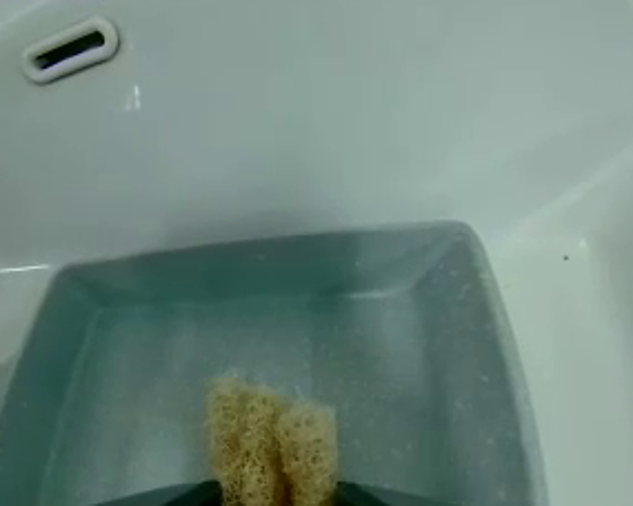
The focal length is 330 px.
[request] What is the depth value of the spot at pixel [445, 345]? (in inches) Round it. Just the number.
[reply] 5
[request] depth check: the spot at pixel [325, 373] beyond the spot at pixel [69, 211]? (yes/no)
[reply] No
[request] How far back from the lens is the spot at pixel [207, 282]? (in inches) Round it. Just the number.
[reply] 6
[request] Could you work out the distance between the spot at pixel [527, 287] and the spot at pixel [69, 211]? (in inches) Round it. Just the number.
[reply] 10
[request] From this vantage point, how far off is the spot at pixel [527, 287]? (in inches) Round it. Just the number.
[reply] 6
